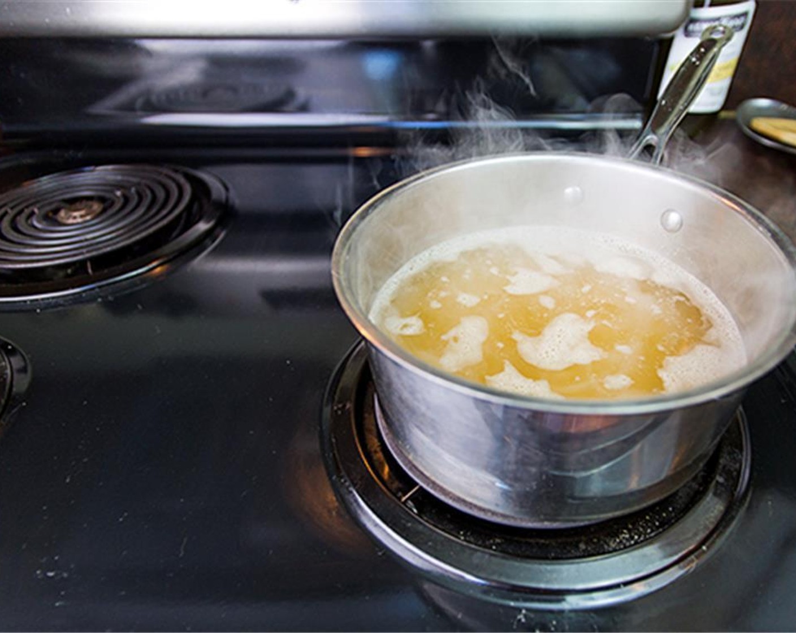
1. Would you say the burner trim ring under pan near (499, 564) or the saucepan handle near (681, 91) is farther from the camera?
The saucepan handle is more distant.
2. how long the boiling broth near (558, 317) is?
Roughly 9 inches.
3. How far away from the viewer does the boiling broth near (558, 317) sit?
Roughly 21 inches from the viewpoint.
